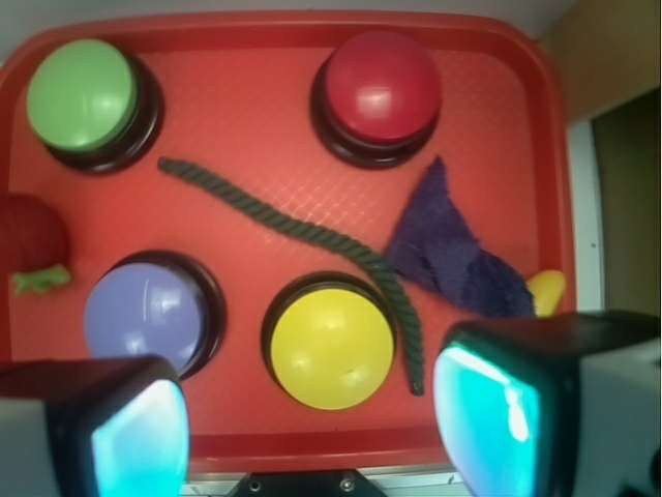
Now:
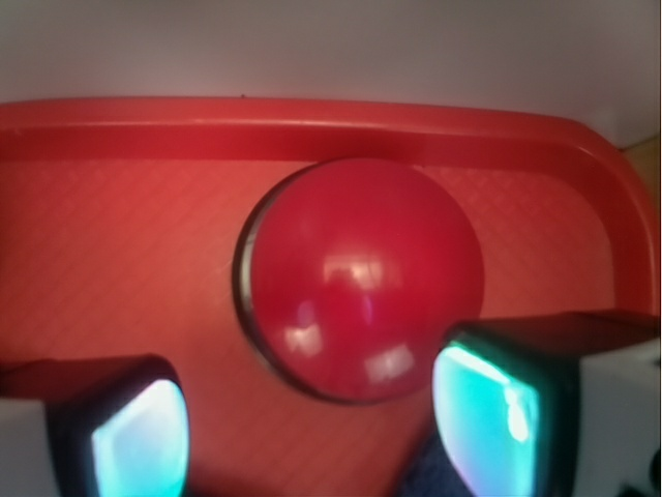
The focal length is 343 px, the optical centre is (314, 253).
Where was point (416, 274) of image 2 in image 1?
[404, 79]
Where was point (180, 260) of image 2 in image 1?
[275, 102]
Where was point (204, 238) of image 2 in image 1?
[288, 90]
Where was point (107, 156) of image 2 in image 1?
[229, 46]
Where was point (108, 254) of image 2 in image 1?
[233, 100]
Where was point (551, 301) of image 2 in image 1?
[490, 125]
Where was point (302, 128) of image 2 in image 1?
[343, 25]
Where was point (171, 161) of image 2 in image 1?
[266, 48]
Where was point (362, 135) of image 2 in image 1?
[376, 28]
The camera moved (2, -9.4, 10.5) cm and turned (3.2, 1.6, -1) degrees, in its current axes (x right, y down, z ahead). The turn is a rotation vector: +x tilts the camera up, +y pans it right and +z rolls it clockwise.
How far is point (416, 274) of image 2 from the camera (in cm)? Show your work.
Same point in image 1: (404, 79)
Lens distortion: small
Corrected for the turn = (404, 79) rotated by (-3.2, -1.6, 1) degrees = (394, 105)
Parallax in y = 105 - 274 = -169 px
Pixels from centre = 105 - 253 = -148 px
Depth = (focal length * move down - pixels from centre * move ahead) / parallax = (343 * (-9.4) - (-148) * 10.5) / (-169) = (-3224.2 - (-1554)) / (-169) = -1670.2 / (-169) = 9.9 cm
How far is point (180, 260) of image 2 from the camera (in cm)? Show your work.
Same point in image 1: (275, 102)
Lens distortion: small
Corrected for the turn = (275, 102) rotated by (-3.2, -1.6, 1) degrees = (269, 123)
Parallax in y = 123 - 260 = -137 px
Pixels from centre = 123 - 253 = -130 px
Depth = (focal length * move down - pixels from centre * move ahead) / parallax = (343 * (-9.4) - (-130) * 10.5) / (-137) = (-3224.2 - (-1365)) / (-137) = -1859.2 / (-137) = 13.6 cm
